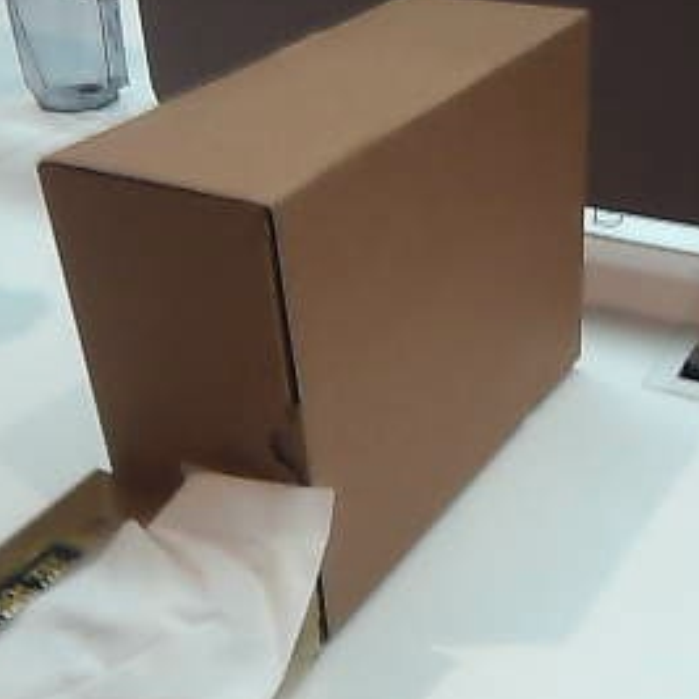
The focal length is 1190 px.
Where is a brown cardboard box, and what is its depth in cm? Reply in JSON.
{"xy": [323, 255], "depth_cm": 37.0}
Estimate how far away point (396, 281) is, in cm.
41.3
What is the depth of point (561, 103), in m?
0.501
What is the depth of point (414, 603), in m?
0.459
